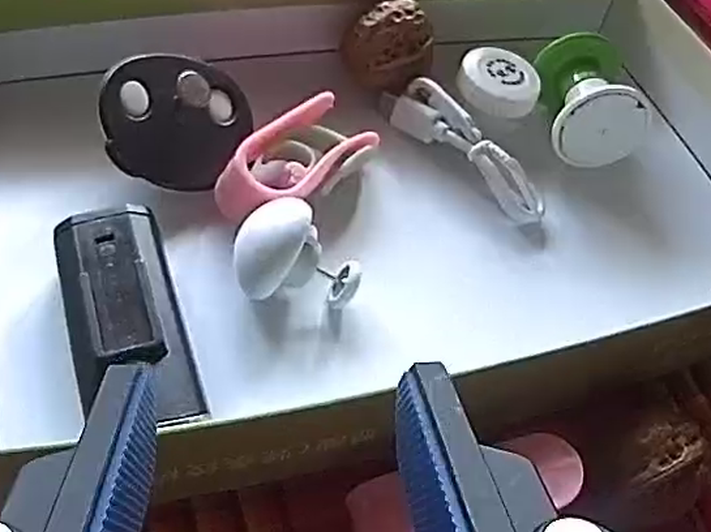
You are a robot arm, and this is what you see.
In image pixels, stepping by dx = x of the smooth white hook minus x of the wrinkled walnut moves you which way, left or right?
left
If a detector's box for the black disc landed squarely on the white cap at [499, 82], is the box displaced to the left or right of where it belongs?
right
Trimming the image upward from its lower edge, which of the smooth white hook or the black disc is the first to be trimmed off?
the smooth white hook
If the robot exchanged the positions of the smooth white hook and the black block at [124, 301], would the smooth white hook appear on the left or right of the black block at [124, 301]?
left
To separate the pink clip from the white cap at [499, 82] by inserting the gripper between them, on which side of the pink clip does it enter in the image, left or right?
right
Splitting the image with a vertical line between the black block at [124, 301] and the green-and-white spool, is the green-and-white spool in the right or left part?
right
